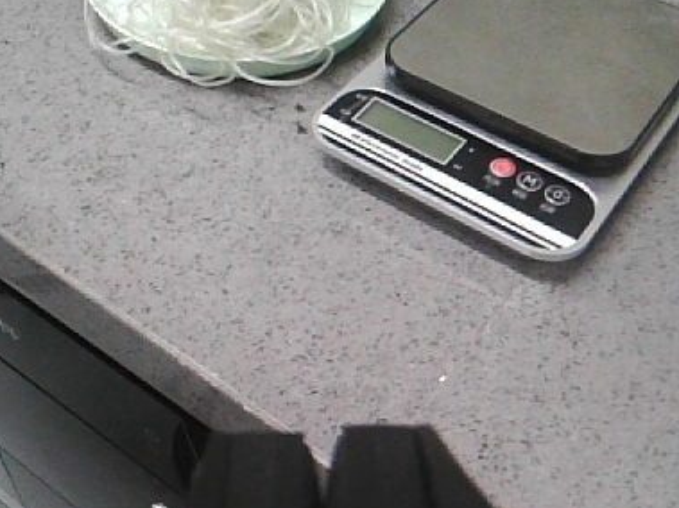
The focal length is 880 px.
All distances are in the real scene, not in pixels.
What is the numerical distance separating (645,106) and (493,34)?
0.286 feet

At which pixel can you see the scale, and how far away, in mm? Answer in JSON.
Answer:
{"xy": [524, 90], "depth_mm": 446}

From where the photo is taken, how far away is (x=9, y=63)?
0.490 meters

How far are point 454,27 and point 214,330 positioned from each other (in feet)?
0.704

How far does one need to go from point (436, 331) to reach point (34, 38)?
294mm

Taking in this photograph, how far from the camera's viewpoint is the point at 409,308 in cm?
39.6

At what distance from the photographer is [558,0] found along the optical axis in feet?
1.632

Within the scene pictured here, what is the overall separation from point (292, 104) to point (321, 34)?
4.2 cm

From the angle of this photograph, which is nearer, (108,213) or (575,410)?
(575,410)

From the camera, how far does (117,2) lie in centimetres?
51.7

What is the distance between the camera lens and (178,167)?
1.458ft

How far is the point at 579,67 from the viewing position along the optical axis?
46.1cm

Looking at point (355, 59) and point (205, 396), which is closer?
point (205, 396)

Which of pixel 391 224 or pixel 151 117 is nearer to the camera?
pixel 391 224

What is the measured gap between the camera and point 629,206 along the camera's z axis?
44.8cm

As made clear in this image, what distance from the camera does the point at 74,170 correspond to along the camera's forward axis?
438 mm

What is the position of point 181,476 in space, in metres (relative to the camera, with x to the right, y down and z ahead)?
(-0.102, 0.144, 0.565)

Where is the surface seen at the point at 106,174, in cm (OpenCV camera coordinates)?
(-11.7, -4.0, 43.8)
